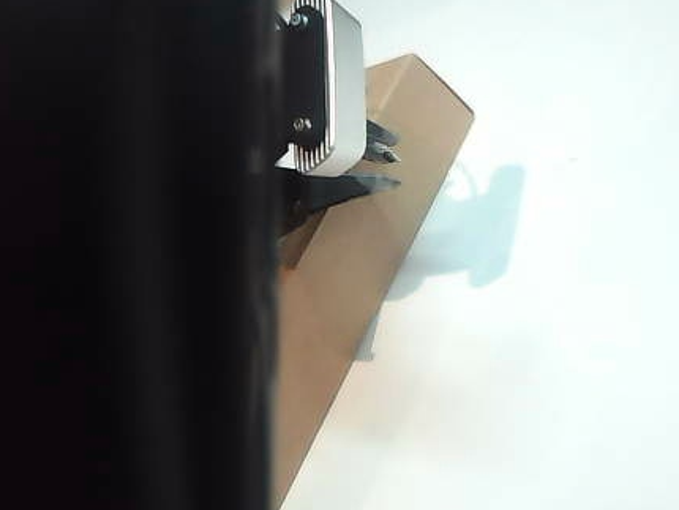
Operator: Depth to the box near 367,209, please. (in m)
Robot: 0.445 m
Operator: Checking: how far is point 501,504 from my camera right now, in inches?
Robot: 12.3 in
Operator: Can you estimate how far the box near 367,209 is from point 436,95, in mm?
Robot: 93 mm
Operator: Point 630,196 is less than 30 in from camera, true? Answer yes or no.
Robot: yes
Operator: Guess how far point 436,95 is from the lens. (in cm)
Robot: 47.4 cm
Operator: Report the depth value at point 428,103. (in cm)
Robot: 47.1 cm
